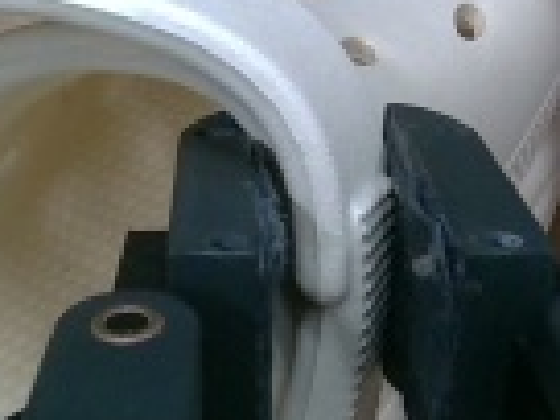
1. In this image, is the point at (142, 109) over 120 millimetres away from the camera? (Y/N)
Y
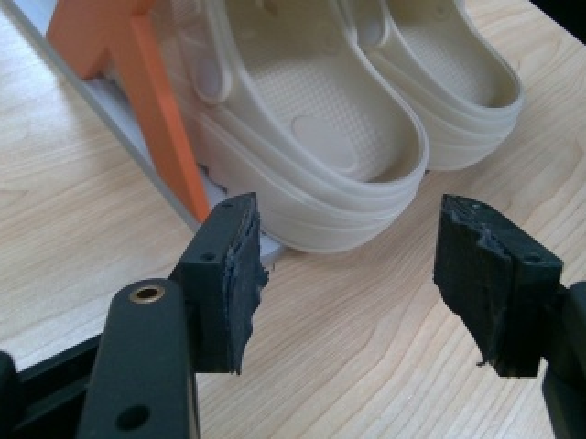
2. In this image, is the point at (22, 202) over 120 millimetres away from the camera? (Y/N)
Y
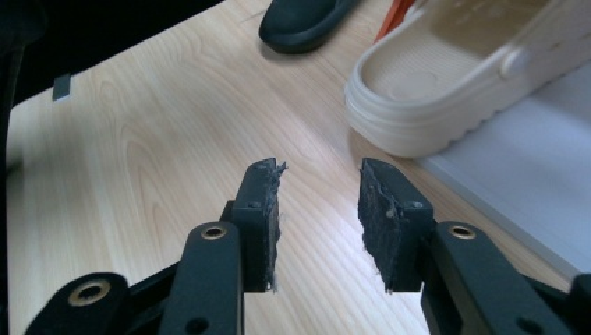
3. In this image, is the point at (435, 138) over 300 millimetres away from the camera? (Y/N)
N
